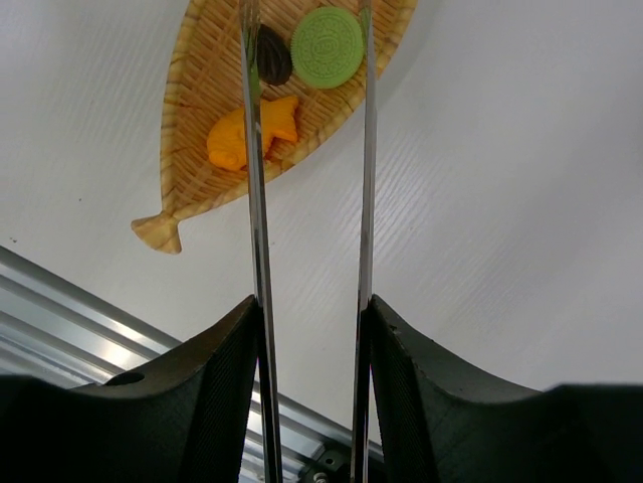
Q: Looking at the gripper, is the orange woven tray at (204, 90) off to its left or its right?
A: Compared with the jaws, the orange woven tray at (204, 90) is off to the left.
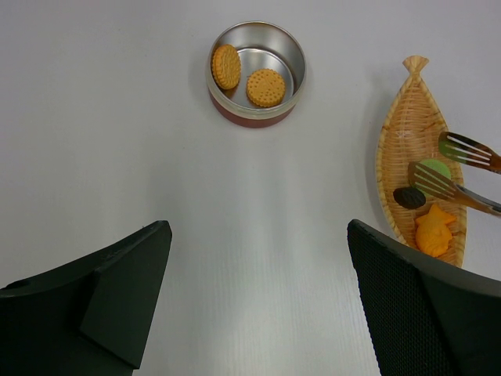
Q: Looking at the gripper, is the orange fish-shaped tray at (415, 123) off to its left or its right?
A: Compared with the jaws, the orange fish-shaped tray at (415, 123) is off to the right.
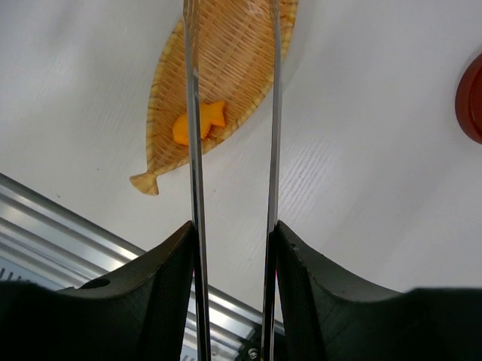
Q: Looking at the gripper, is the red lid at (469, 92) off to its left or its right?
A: Compared with the jaws, the red lid at (469, 92) is off to the right.
